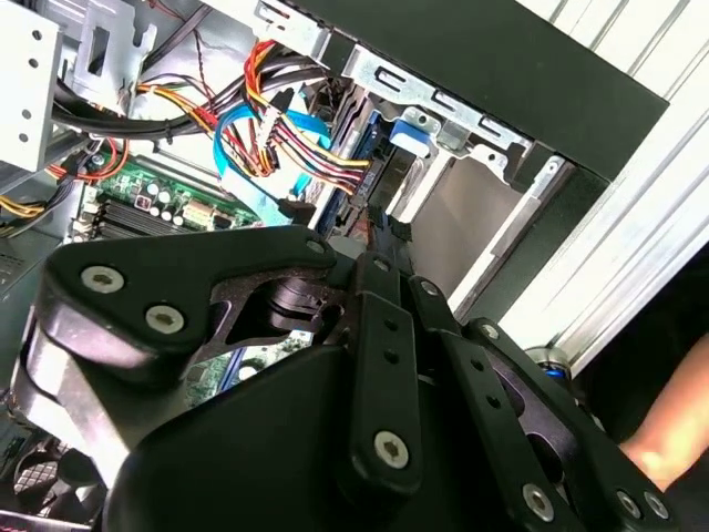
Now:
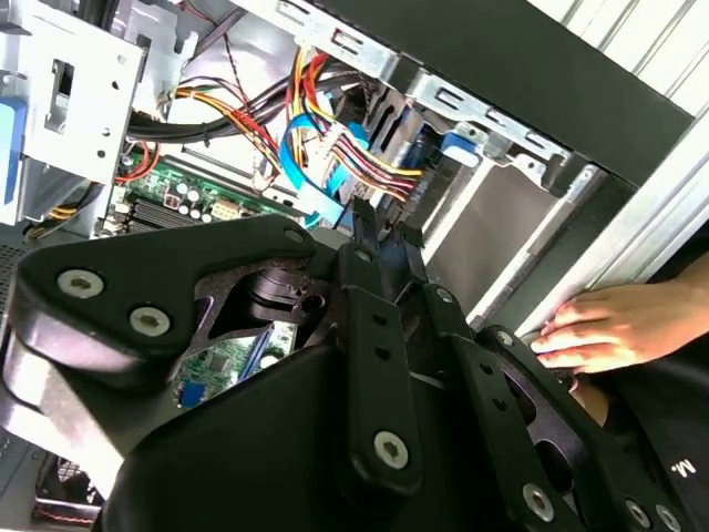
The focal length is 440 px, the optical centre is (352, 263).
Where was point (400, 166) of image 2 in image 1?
[349, 158]
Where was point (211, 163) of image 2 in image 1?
[183, 164]
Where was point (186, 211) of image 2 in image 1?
[157, 212]
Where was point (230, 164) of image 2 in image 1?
[203, 165]
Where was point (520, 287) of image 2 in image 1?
[484, 292]
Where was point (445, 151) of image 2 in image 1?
[393, 139]
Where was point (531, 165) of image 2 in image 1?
[491, 157]
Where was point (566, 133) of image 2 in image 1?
[523, 119]
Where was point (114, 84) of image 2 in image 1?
[32, 62]
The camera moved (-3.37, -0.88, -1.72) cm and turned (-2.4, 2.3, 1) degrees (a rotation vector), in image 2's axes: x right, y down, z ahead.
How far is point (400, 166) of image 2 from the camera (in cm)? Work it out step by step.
Same point in image 1: (349, 158)
Lens distortion: small
Without the rotation = (349, 158) rotated by (2.4, -2.3, -1) degrees = (329, 138)
Shift in x = 329 - 400 = -71 px
Pixels from centre = 329 - 352 = -23 px
Depth = (focal length * move right - pixels from centre * move ahead) / shift = (440 * (-3.37) - (-23) * (-1.72)) / (-71) = (-1482.8 - 39.56) / (-71) = -1522.36 / (-71) = 21.4 cm
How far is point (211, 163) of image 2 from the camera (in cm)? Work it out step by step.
Same point in image 1: (183, 164)
Lens distortion: small
Without the rotation = (183, 164) rotated by (2.4, -2.3, -1) degrees = (159, 146)
Shift in x = 159 - 211 = -52 px
Pixels from centre = 159 - 352 = -193 px
Depth = (focal length * move right - pixels from centre * move ahead) / shift = (440 * (-3.37) - (-193) * (-1.72)) / (-52) = (-1482.8 - 331.96) / (-52) = -1814.76 / (-52) = 34.9 cm
